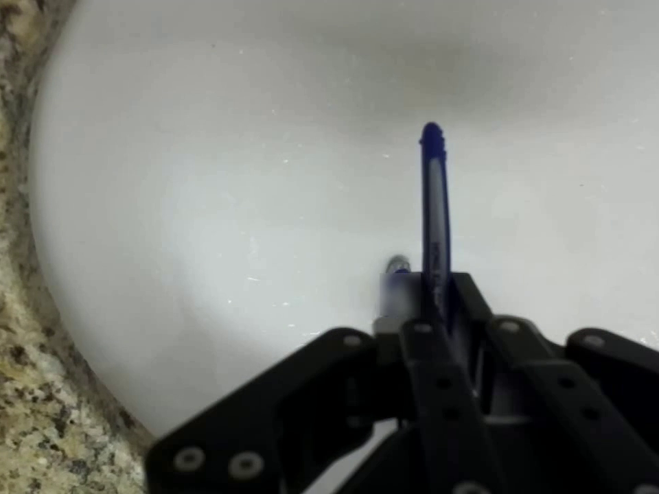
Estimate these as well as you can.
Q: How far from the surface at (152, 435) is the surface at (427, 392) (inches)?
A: 7.8
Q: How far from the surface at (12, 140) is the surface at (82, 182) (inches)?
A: 1.1
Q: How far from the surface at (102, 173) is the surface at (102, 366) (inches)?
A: 3.6
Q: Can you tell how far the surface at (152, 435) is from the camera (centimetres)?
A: 24.8
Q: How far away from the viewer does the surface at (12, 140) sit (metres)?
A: 0.189
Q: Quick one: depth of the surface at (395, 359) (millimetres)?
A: 121
